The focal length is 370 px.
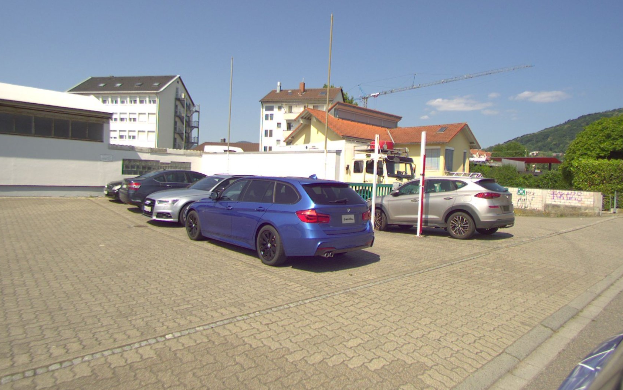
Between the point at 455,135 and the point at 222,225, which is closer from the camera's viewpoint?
the point at 222,225

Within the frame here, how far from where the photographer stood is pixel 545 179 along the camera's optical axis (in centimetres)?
3882

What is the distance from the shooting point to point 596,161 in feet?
72.2

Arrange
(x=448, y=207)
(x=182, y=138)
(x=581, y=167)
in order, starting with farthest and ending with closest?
(x=182, y=138), (x=581, y=167), (x=448, y=207)

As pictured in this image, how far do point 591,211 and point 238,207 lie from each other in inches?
765

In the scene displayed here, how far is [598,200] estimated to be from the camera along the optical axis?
61.0 ft

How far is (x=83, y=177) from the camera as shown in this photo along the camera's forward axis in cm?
1522

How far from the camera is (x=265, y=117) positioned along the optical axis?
62.2 metres

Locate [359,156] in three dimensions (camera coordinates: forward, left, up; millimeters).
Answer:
(15735, -2021, 1607)

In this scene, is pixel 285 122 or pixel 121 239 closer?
pixel 121 239

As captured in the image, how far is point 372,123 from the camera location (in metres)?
44.4

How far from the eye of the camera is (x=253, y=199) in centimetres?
638

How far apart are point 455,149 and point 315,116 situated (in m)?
15.2

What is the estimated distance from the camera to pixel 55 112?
14438 mm

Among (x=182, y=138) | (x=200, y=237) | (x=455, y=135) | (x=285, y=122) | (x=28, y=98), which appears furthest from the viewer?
(x=182, y=138)

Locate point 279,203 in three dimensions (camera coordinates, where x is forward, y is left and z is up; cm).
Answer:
(592, 52, -14)

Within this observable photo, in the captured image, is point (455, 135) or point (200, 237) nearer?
point (200, 237)

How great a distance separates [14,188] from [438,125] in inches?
1482

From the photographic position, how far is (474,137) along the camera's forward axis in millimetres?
40488

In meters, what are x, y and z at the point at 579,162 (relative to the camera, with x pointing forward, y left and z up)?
(22.60, -15.95, 1.92)

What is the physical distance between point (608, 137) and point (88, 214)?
28188 millimetres

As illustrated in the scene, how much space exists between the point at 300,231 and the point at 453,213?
5900 mm

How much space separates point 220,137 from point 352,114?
35343 millimetres
